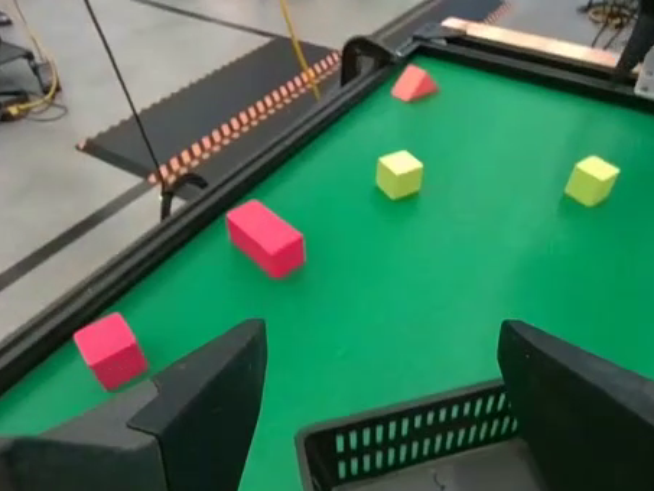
- sideways offset the pink block at (104,340) vs gripper
A rough figure will do.
- 16 centimeters to the left.
- How far does the red block at (266,237) sit to either side of the jaws? A rough figure will do.
- 7 centimeters to the left.
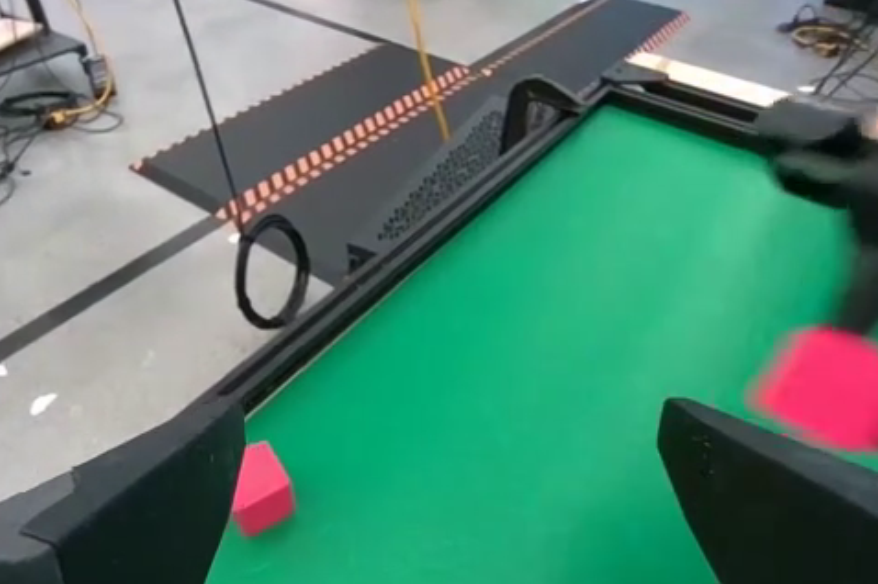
- sideways offset the red block at (263,500) vs gripper
A rough figure will do.
- 8 centimeters to the left.
